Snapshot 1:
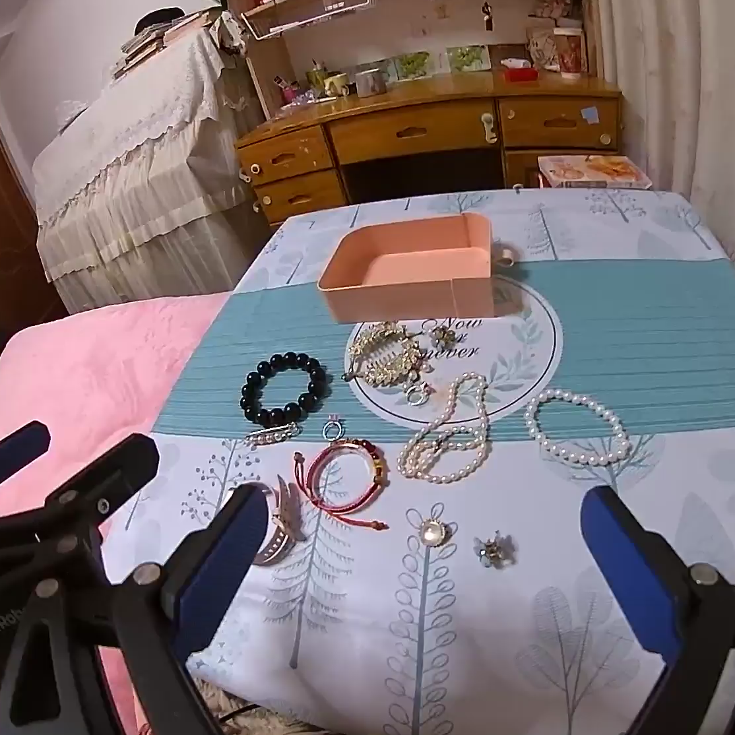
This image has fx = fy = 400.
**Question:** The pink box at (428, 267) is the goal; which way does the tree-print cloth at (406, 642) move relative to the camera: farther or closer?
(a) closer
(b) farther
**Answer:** b

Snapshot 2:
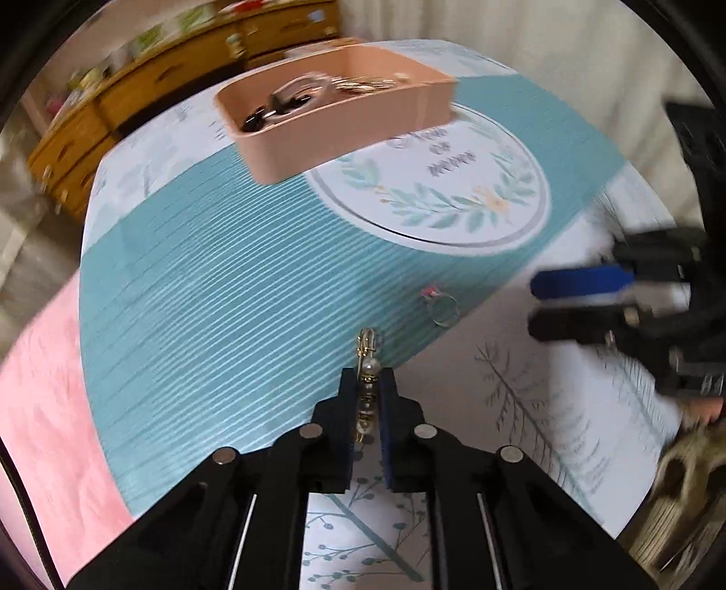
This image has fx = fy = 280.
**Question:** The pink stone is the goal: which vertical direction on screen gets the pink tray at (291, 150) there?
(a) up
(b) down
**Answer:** b

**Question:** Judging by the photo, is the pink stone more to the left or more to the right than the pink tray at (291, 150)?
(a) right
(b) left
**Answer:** a

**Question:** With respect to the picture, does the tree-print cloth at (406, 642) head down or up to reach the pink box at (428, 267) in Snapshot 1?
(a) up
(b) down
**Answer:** a

